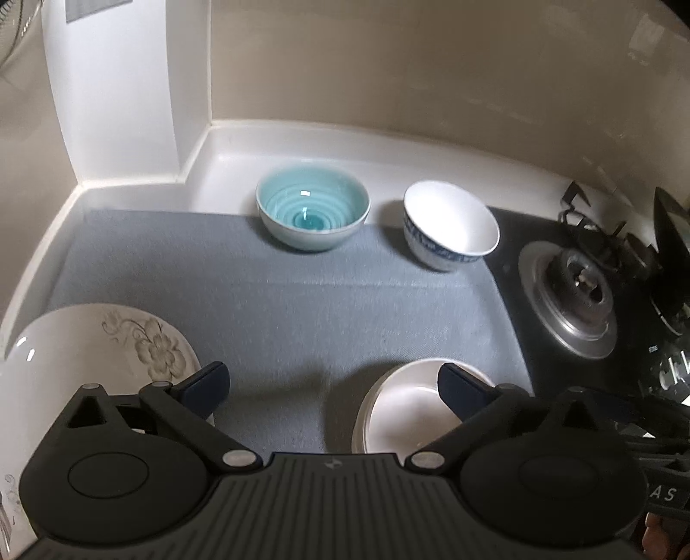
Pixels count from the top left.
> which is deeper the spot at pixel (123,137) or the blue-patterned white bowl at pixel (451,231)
Looks like the blue-patterned white bowl at pixel (451,231).
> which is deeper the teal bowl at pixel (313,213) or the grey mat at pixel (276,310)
Looks like the teal bowl.
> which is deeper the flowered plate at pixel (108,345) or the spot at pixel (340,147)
Looks like the spot at pixel (340,147).
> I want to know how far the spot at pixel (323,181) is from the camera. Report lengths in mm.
About 359 millimeters from the camera.
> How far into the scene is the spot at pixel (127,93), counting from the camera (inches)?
It's 8.7 inches away.
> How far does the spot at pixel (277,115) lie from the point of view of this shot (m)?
Depth: 0.411 meters.
